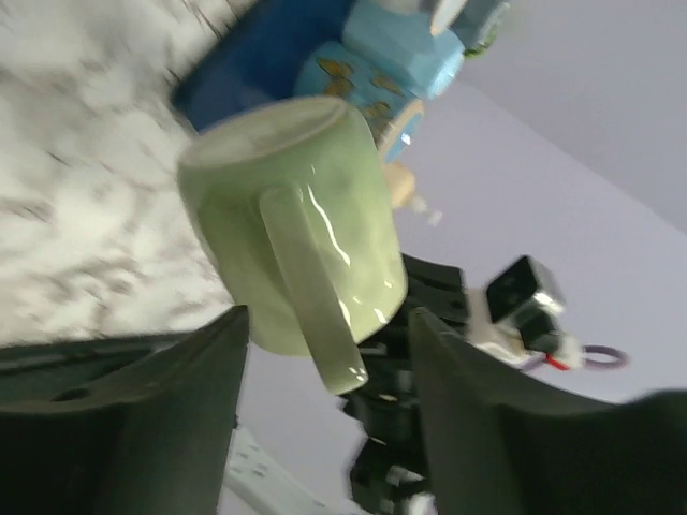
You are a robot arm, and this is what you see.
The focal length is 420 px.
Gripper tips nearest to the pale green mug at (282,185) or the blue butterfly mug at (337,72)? the pale green mug
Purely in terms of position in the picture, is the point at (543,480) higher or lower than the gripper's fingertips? lower
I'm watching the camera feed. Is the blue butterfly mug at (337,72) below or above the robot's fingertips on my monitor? above
